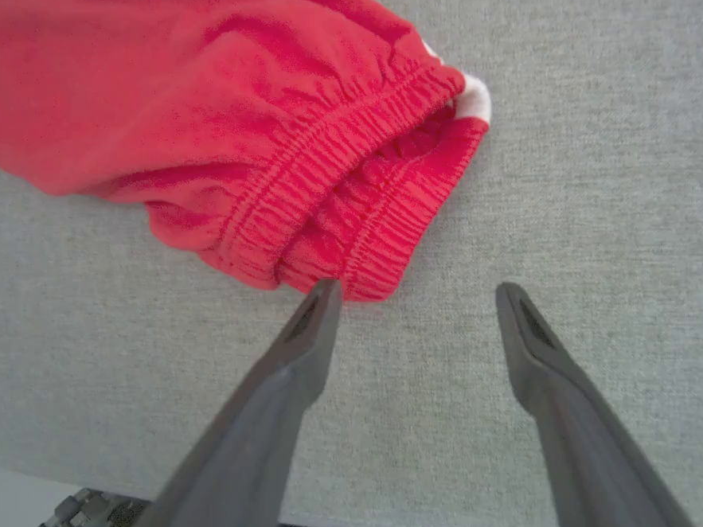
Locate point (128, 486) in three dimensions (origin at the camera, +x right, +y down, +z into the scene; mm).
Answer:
(-104, 105, 198)

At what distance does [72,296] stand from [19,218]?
53mm

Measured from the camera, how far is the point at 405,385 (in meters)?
0.14

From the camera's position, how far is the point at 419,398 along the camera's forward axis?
14.1 centimetres

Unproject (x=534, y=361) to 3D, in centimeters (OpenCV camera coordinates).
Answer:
(3.7, 2.0, 7.6)

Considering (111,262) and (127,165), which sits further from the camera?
(111,262)

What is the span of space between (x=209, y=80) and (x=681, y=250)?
0.16 meters

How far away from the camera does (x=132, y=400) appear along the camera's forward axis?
0.19 metres

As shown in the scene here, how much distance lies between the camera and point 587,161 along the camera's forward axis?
0.12 m

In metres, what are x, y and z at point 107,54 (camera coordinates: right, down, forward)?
(-0.101, -0.087, 0.172)

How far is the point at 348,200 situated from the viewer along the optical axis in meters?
0.12

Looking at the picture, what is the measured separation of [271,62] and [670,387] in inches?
6.42

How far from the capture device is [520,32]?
12.7 cm

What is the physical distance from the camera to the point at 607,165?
0.380 ft

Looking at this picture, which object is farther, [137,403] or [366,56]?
[137,403]

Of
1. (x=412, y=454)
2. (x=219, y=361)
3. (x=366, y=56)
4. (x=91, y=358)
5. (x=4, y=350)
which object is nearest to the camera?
(x=366, y=56)

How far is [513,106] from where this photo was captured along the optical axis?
12.7cm

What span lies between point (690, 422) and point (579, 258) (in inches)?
2.35

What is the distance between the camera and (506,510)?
0.425ft

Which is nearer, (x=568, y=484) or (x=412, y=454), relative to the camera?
(x=568, y=484)

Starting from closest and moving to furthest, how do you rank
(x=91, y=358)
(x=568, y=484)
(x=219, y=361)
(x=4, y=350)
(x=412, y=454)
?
1. (x=568, y=484)
2. (x=412, y=454)
3. (x=219, y=361)
4. (x=91, y=358)
5. (x=4, y=350)

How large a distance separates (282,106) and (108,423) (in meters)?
0.17

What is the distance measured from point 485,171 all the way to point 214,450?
0.11 meters
